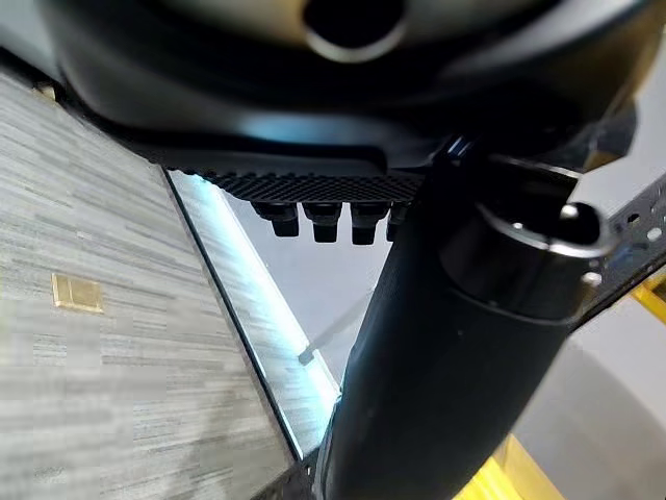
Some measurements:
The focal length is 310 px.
Operator: Need depth of point (99, 291) from the camera. Measure in millimetres.
Robot: 891
Operator: Point (414, 223) — depth? Measure in millimetres.
Robot: 65
Operator: What depth does the camera see point (246, 373) at? Measure in millimetres.
Robot: 1115
Operator: Compare the depth of point (134, 80) and point (183, 323). Which is farther?
Robot: point (183, 323)
Operator: Depth reading at point (58, 202)? Measure in millimetres.
Robot: 1010
Operator: At what distance from the camera does point (130, 44) appear? Measure in millimetres.
Robot: 44
